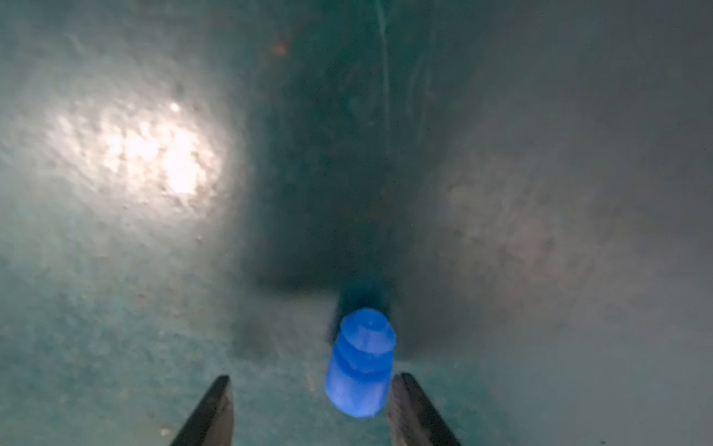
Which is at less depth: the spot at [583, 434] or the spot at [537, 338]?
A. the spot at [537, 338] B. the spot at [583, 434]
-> A
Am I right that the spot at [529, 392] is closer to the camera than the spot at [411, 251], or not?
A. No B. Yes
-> A
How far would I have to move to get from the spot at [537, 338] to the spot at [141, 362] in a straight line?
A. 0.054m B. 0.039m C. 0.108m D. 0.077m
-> C
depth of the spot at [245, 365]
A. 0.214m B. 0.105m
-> B
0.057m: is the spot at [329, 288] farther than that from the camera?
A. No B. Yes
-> B
